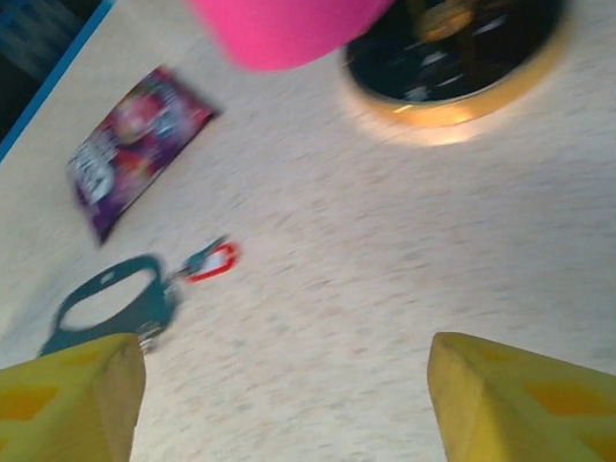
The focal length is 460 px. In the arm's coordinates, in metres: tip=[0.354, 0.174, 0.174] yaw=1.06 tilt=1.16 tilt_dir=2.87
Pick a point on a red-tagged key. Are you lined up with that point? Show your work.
Red-tagged key: pixel (214, 259)
Where the gripper would land if lowered straight down: (454, 449)
Offset right in the picture ≈ -0.147 m
Offset up in the picture ≈ 0.135 m
Picture right, in the arm's axes = (cos(yaw), sin(yaw)) = (cos(1.06), sin(1.06)) = (0.489, 0.872)
Picture up, in the arm's axes = (-sin(yaw), cos(yaw)) = (-0.872, 0.489)
Move = offset right × picture right + offset up × picture up = -0.147 × (0.489, 0.872) + 0.135 × (-0.872, 0.489) = (-0.190, -0.062) m
Target = tip + move = (0.354, 0.174) + (-0.190, -0.062) = (0.164, 0.112) m
Distance to move = √((-0.190)² + (-0.062)²) = 0.200 m
Lined up (within 0.02 m)? 0.200 ≥ 0.02, so no
